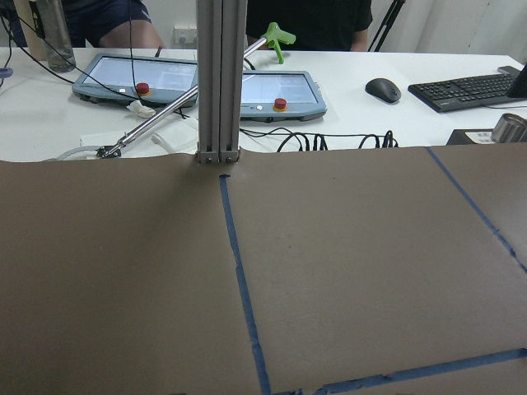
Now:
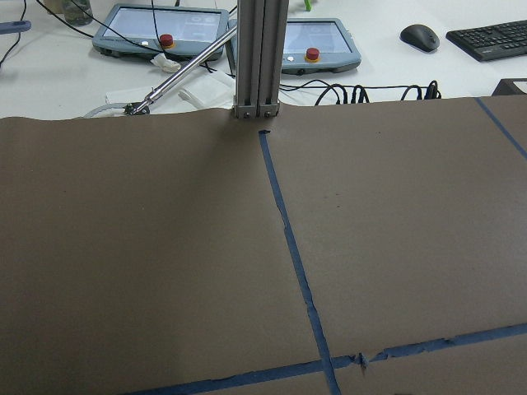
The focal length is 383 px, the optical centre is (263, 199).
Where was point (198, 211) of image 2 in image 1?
[154, 250]
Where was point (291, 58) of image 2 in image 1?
[260, 107]
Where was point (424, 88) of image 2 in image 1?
[381, 137]
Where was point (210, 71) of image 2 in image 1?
[183, 117]
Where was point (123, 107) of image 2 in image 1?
[96, 150]
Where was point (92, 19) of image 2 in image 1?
[74, 67]
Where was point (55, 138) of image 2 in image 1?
[23, 179]
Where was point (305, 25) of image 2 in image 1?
[276, 76]
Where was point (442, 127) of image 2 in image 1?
[393, 174]
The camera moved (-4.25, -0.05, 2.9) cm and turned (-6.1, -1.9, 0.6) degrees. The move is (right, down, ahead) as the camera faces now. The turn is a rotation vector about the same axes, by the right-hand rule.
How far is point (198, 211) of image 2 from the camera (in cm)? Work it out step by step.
In image 1: (154, 250)
Lens distortion: small
Without the rotation = (154, 250) rotated by (6.1, 1.9, -0.6) degrees = (169, 210)
Shift in x = 169 - 198 = -29 px
Pixels from centre = 169 - 263 = -94 px
Depth = (focal length * move right - pixels from centre * move ahead) / shift = (383 * (-4.25) - (-94) * 2.9) / (-29) = (-1627.75 - (-272.6)) / (-29) = -1355.15 / (-29) = 46.7 cm
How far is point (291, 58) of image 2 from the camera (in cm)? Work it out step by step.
In image 1: (260, 107)
Lens distortion: small
Without the rotation = (260, 107) rotated by (6.1, 1.9, -0.6) degrees = (272, 63)
Shift in x = 272 - 291 = -19 px
Pixels from centre = 272 - 263 = 9 px
Depth = (focal length * move right - pixels from centre * move ahead) / shift = (383 * (-4.25) - 9 * 2.9) / (-19) = (-1627.75 - 26.1) / (-19) = -1653.85 / (-19) = 87.0 cm
